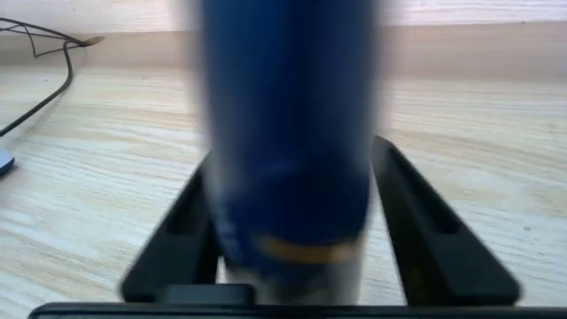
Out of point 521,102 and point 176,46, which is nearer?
point 521,102

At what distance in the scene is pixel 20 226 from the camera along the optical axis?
0.226 meters

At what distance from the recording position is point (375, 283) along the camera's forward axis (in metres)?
0.157

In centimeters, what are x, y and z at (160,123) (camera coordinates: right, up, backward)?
(-12.5, 3.7, -29.7)

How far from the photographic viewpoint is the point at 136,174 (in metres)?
0.247

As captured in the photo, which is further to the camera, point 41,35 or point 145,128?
point 41,35

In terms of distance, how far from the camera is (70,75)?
0.423 metres

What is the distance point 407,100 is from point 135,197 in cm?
24.3

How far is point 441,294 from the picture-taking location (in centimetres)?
6.8

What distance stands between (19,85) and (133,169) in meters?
0.333

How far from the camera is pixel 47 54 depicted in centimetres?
50.5

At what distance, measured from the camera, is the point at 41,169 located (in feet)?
0.896

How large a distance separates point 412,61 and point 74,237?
1.106 ft

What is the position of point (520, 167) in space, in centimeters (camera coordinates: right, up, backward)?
(15.9, -0.6, -19.3)

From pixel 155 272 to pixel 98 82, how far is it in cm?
41.4

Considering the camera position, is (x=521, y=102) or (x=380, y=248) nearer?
(x=380, y=248)

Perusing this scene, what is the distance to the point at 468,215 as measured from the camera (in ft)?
0.575

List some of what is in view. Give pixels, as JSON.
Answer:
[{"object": "blue tube", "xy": [288, 133]}]
